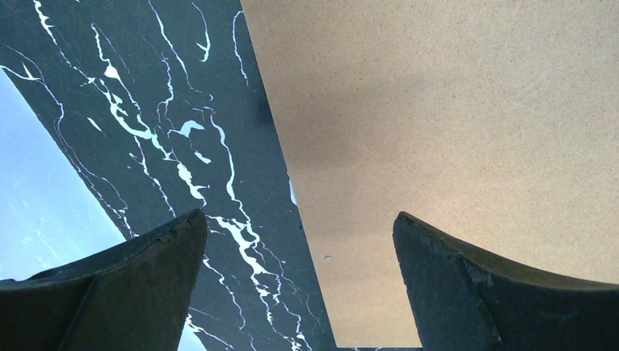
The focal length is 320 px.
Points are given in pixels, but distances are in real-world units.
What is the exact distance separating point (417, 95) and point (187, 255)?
130mm

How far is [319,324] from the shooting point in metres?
0.283

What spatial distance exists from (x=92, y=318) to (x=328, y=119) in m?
0.133

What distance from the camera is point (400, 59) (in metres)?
0.149

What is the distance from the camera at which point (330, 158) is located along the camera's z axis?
18.3 cm

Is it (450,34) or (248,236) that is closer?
(450,34)

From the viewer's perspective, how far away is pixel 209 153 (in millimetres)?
194

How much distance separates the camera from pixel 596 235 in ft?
0.626

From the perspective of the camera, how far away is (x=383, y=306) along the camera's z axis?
25.2 centimetres

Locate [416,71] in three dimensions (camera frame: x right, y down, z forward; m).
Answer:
(0.054, -0.052, 0.151)

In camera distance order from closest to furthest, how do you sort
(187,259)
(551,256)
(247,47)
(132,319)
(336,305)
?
(132,319)
(187,259)
(247,47)
(551,256)
(336,305)

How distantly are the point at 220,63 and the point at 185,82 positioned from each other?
0.024 meters

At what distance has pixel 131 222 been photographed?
0.777 feet

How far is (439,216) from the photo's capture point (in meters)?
0.197

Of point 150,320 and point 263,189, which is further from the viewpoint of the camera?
point 263,189

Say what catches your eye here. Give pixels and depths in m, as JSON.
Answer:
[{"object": "brown backing board", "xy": [452, 110], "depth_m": 0.160}]

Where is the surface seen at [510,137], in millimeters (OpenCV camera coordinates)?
(109, -22, 164)

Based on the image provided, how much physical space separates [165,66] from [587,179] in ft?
0.780
